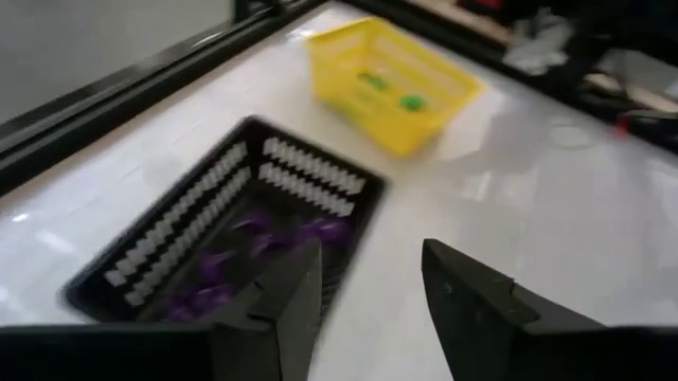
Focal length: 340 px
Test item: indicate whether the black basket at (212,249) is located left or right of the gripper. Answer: left
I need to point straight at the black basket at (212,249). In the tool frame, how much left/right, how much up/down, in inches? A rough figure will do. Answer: 4 inches to the left and 2 inches down
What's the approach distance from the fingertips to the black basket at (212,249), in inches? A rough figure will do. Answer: roughly 4 inches
